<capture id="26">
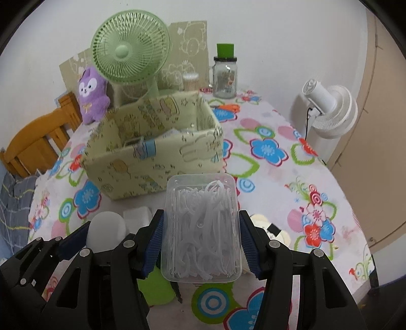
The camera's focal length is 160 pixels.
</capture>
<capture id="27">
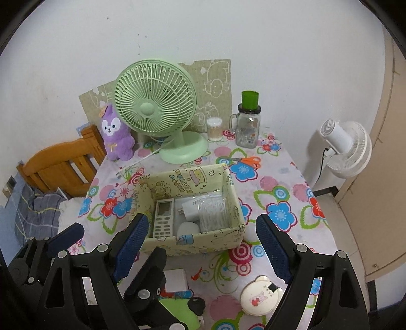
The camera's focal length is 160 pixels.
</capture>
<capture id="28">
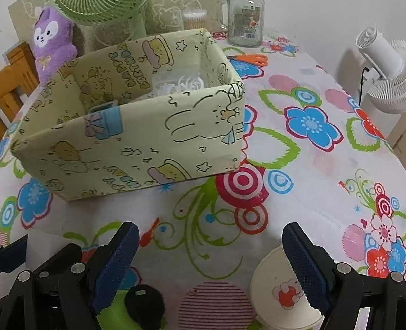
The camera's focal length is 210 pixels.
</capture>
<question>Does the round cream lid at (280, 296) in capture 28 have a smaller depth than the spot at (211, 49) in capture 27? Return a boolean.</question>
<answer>true</answer>
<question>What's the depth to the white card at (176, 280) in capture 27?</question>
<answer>9.3 in</answer>
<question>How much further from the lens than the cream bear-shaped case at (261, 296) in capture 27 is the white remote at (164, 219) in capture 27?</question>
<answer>4.8 in</answer>
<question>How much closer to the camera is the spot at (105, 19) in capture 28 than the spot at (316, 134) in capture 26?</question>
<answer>22.5 in</answer>
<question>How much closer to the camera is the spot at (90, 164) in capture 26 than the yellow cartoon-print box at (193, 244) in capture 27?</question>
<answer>2.8 in</answer>
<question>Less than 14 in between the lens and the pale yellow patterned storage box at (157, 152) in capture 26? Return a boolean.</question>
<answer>true</answer>
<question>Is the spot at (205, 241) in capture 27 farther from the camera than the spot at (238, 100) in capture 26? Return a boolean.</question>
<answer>false</answer>
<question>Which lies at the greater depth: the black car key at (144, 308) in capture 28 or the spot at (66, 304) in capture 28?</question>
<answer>the black car key at (144, 308) in capture 28</answer>
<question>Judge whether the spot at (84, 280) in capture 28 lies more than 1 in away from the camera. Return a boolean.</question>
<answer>true</answer>
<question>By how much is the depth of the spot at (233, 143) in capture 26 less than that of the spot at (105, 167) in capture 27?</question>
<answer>8.6 in</answer>
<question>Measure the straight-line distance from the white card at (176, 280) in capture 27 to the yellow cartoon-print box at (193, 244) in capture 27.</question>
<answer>3.5 in</answer>
